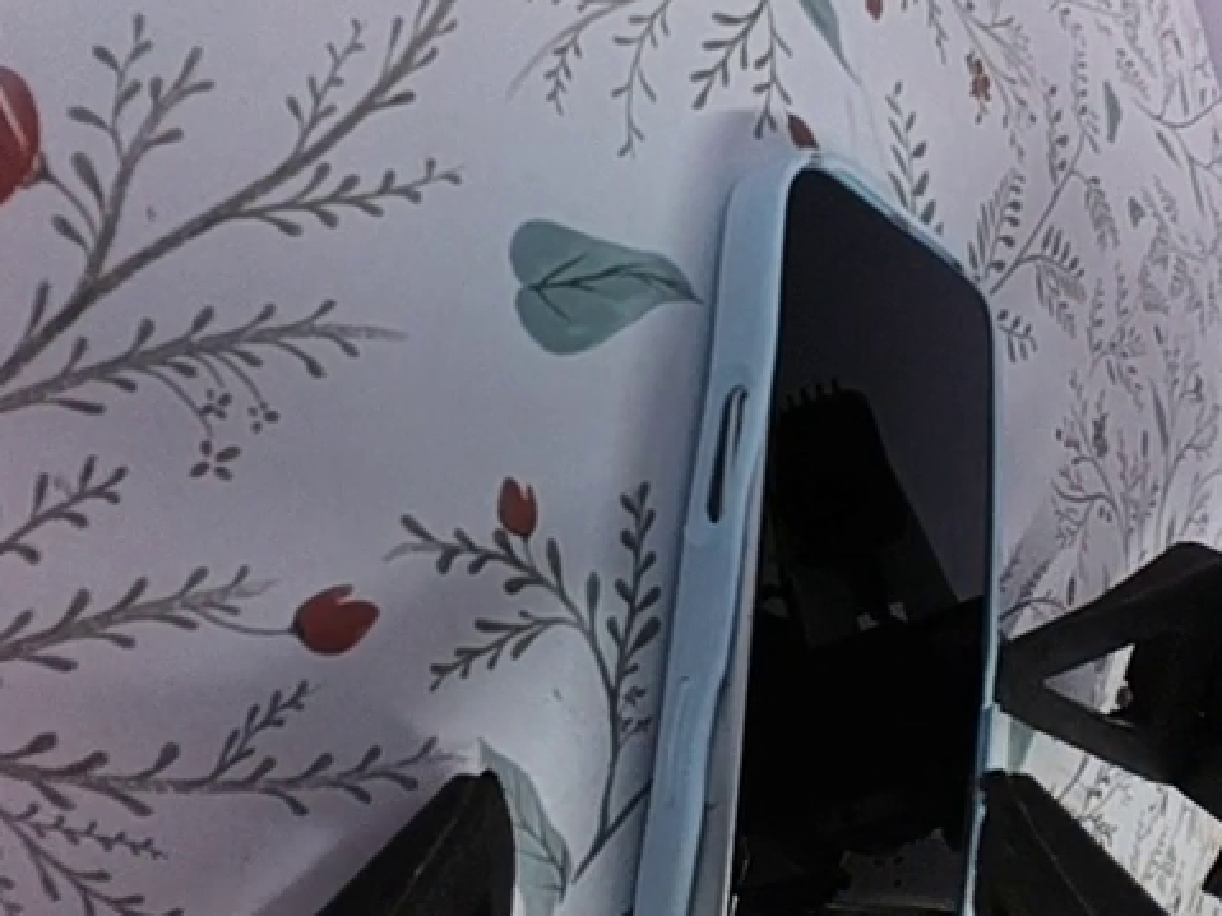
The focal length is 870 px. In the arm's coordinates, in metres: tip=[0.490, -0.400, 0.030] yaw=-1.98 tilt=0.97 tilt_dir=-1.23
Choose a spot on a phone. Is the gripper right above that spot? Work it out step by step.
Phone: pixel (825, 720)
Going straight down, the gripper lands at: (605, 772)
Offset right in the picture ~ 0.028 m
Offset up in the picture ~ 0.006 m
Picture right, in the arm's axes = (cos(yaw), sin(yaw)) = (cos(-1.98), sin(-1.98)) = (-0.398, -0.917)
Picture up, in the arm's axes = (-sin(yaw), cos(yaw)) = (0.917, -0.398)
Move = offset right * picture right + offset up * picture up = 0.028 * (-0.398, -0.917) + 0.006 * (0.917, -0.398) = (-0.006, -0.028) m
Goal = tip + move = (0.490, -0.400) + (-0.006, -0.028) = (0.484, -0.428) m
Length of the move = sqrt((-0.006)**2 + (-0.028)**2) = 0.029 m
Lined up (within 0.02 m)? 0.029 >= 0.02, so no
